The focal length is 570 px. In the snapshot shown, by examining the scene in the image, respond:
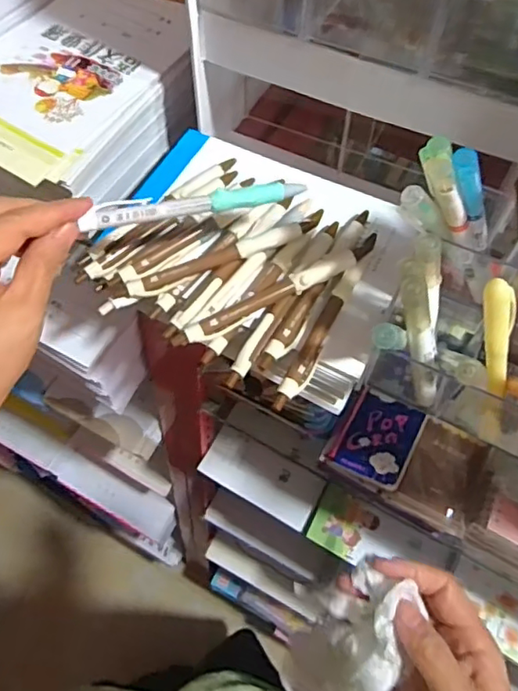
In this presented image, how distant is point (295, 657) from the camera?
0.422 metres

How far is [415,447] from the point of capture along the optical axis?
527 mm

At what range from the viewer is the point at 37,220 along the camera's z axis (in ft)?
0.953

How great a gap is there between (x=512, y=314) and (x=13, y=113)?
0.374m

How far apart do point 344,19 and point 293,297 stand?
293mm

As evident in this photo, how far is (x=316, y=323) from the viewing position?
371 mm

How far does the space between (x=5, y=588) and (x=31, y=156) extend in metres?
1.188

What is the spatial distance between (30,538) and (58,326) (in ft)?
3.321

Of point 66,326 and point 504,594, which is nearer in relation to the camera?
point 66,326

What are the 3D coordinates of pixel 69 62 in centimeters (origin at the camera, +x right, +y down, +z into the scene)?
(-15.4, -22.9, 43.3)

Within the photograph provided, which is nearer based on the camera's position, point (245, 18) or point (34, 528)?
point (245, 18)

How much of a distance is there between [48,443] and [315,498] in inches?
22.28

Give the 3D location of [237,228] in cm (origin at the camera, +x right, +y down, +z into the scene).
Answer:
(-1.6, -8.5, 40.1)

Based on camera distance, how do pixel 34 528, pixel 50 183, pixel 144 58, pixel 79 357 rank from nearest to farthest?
pixel 50 183
pixel 144 58
pixel 79 357
pixel 34 528

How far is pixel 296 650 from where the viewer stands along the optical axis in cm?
42.0

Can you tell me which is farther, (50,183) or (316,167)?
(316,167)

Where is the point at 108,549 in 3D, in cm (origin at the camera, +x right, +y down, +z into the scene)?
(-34.4, 45.5, 134.6)

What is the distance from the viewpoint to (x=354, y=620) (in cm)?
36.6

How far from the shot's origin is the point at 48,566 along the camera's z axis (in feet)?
4.368

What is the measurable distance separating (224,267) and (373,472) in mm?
245

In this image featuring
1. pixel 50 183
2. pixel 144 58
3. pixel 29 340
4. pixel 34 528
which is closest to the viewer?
pixel 29 340

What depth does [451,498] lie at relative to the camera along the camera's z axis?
506mm

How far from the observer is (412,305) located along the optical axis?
308 mm
